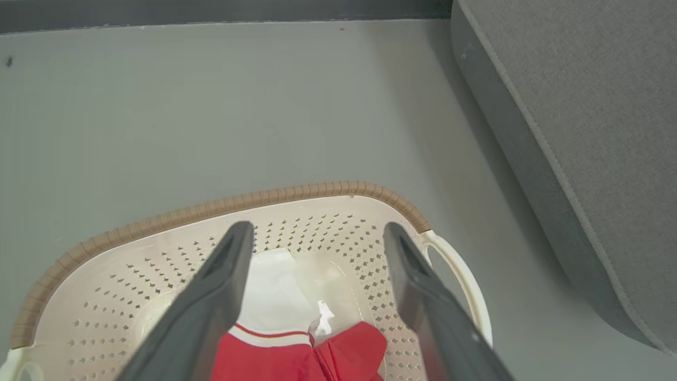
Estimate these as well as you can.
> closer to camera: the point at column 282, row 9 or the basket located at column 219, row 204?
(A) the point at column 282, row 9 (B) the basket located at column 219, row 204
(B) the basket located at column 219, row 204
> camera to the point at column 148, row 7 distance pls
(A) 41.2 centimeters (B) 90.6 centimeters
(A) 41.2 centimeters
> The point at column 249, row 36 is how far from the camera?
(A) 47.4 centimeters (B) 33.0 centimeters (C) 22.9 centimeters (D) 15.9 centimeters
(A) 47.4 centimeters
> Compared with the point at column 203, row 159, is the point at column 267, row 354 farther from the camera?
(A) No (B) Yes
(A) No
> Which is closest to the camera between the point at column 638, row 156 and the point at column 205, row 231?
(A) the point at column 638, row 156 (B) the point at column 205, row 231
(B) the point at column 205, row 231
